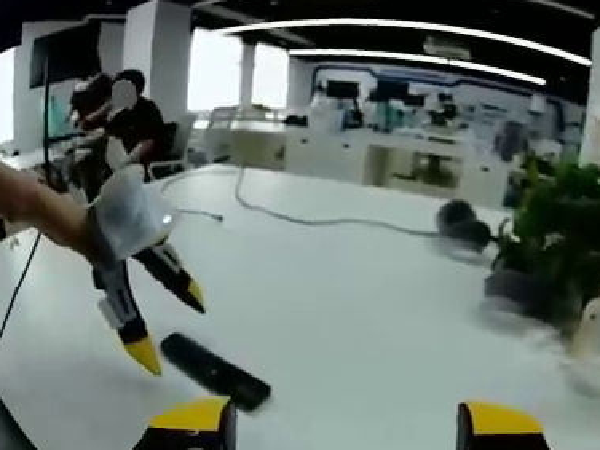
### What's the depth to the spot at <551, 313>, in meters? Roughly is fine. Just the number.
0.42

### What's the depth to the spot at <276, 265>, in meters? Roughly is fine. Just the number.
0.60

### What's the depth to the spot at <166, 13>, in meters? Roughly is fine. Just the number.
3.12

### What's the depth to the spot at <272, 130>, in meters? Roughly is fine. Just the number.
3.19

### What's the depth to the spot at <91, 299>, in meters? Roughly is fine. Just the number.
0.45

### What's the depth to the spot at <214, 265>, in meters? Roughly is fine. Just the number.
0.58

